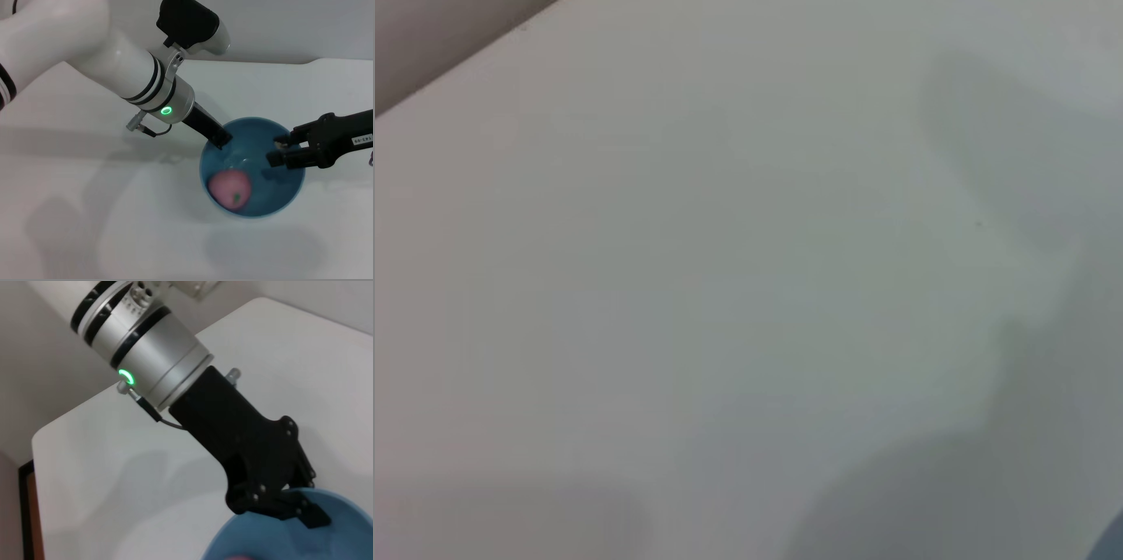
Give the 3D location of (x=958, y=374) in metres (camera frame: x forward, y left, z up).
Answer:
(0.318, -0.068, -0.031)

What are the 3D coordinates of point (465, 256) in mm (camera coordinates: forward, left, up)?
(321, 90, 7)

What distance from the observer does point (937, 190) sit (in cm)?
36.0

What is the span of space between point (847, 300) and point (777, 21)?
13.3 cm

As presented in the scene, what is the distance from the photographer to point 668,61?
379mm

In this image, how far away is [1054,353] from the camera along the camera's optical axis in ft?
1.075

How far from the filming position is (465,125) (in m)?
0.351

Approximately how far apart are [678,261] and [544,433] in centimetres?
7.2

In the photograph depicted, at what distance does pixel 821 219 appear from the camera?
0.346 metres

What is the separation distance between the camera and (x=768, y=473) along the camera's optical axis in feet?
0.960

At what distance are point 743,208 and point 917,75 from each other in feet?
0.331

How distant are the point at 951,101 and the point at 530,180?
0.539 feet

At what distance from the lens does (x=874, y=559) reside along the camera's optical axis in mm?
282

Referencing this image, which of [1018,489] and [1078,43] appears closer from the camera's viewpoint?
[1018,489]

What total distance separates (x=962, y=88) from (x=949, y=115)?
0.017 meters

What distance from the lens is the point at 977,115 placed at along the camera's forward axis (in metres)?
0.383

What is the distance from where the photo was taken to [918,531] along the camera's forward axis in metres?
0.288

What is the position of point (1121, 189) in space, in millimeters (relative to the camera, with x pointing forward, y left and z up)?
(371, -141, 35)
